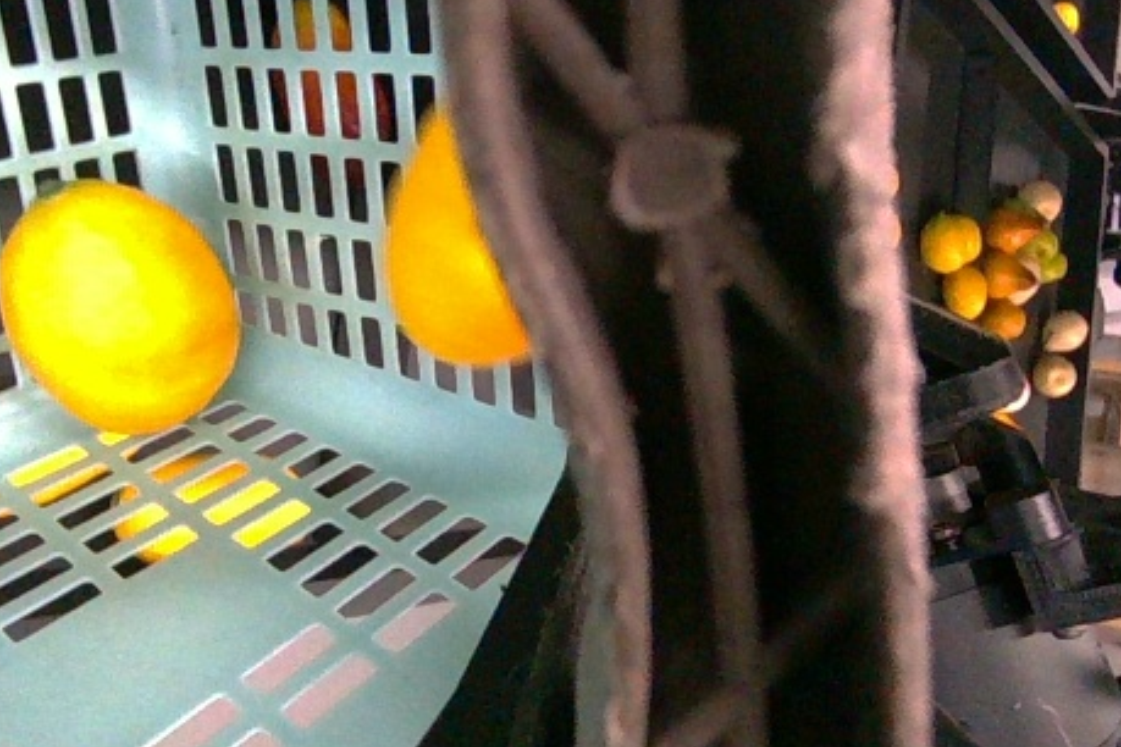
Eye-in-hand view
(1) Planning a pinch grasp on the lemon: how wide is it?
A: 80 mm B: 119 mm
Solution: A: 80 mm
